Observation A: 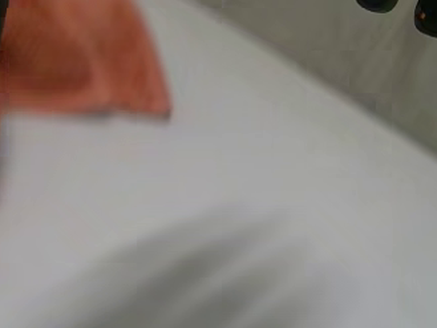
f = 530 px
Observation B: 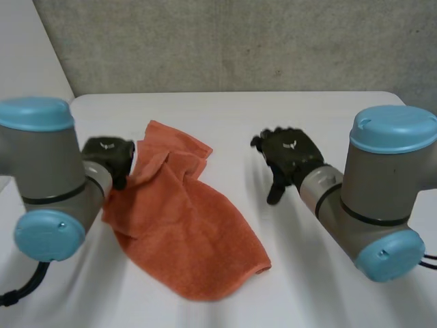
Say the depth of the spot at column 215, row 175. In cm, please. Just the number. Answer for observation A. 38.5
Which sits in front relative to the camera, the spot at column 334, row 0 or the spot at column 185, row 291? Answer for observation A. spot at column 185, row 291
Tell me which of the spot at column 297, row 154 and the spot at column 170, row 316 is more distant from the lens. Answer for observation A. spot at column 297, row 154
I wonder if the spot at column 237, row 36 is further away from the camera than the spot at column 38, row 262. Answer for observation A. yep
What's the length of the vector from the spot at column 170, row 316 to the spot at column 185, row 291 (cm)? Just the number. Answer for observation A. 2.0
